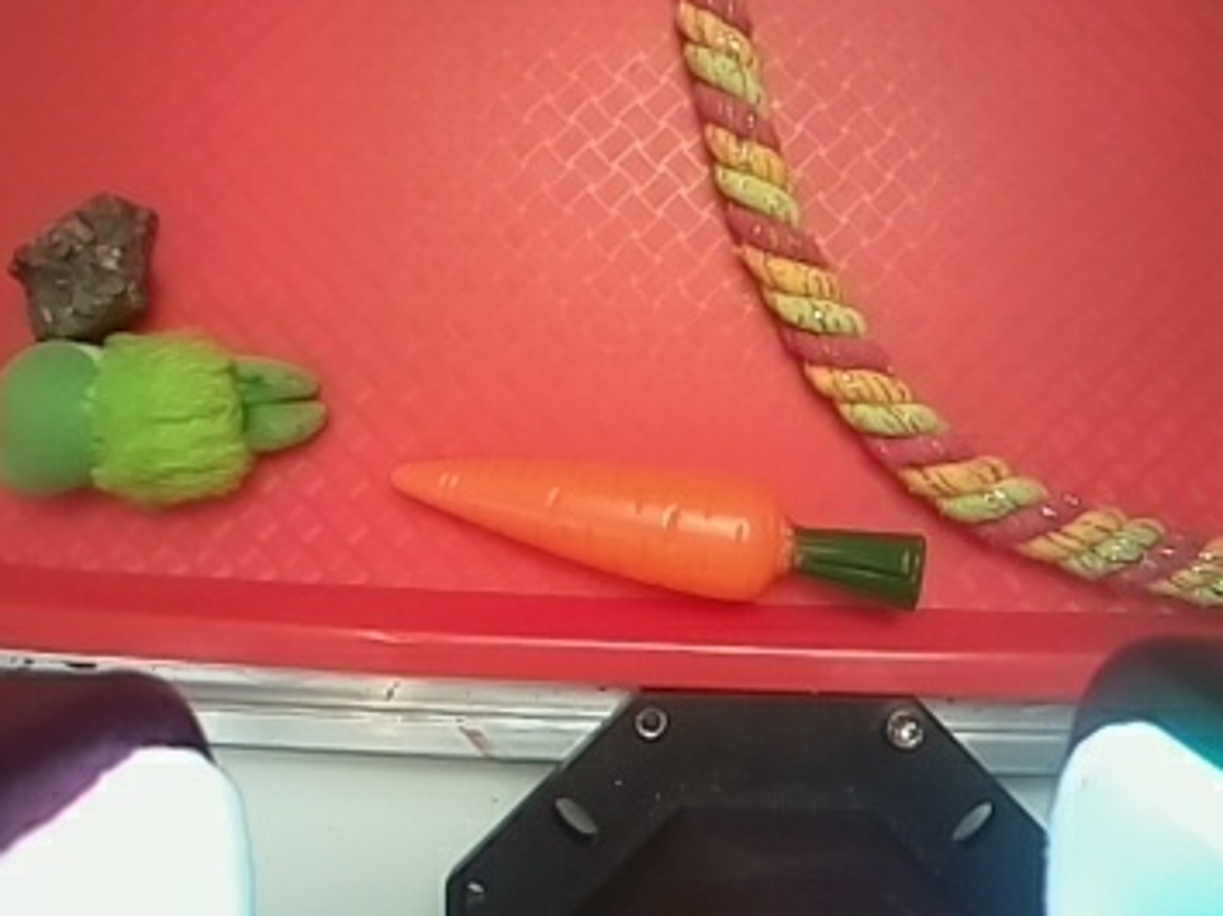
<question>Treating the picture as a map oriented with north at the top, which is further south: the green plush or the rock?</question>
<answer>the green plush</answer>
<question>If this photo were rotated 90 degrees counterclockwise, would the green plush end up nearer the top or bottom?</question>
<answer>bottom</answer>
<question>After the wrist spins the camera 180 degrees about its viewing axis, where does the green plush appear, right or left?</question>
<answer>right</answer>
